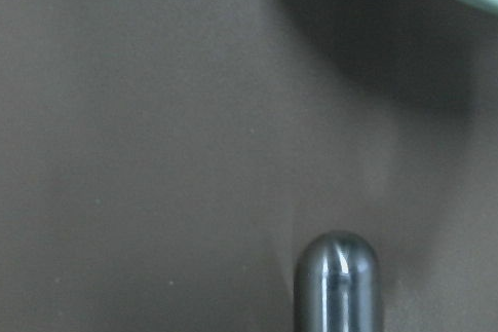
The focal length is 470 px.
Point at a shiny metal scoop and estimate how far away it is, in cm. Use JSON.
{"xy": [337, 289], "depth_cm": 13.8}
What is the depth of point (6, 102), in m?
0.15
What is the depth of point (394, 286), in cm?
16.2
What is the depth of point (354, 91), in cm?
15.5
